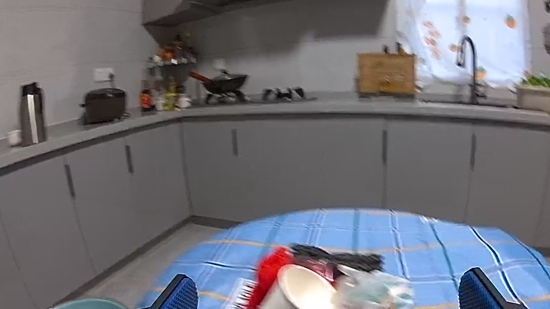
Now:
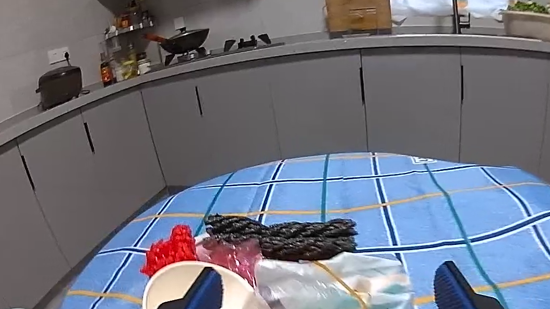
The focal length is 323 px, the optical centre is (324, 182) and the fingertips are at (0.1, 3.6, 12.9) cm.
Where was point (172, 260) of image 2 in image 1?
[280, 267]
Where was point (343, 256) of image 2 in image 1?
[377, 273]
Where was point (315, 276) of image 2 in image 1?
[367, 275]
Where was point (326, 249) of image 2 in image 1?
[367, 269]
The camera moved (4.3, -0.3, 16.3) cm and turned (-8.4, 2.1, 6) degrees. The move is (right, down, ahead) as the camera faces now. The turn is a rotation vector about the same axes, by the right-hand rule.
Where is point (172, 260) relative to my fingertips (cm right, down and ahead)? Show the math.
Match in image 1: (280, 267)
Lens distortion: too large to triangulate
Depth by eye ≈ 18.9 cm
Right of the camera ≈ -9.8 cm
Down from the camera ≈ 5.1 cm
From the fingertips = (right, down, depth) - fingertips = (-9.8, 5.1, 18.9) - (0.1, 3.6, 12.9) = (-9.9, 1.5, 6.0) cm
Would the fingertips close on that exact spot? no
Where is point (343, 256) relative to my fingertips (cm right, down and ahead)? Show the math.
Match in image 1: (377, 273)
Lens distortion: too large to triangulate
Depth by eye ≈ 17.8 cm
Right of the camera = (x - centre x) × depth / focal length = (343 - 324) × 17.8 / 323 = 1.0 cm
Down from the camera = (y - centre y) × depth / focal length = (256 - 182) × 17.8 / 323 = 4.1 cm
From the fingertips = (right, down, depth) - fingertips = (1.0, 4.1, 17.8) - (0.1, 3.6, 12.9) = (0.9, 0.5, 4.9) cm
Would the fingertips close on that exact spot? no
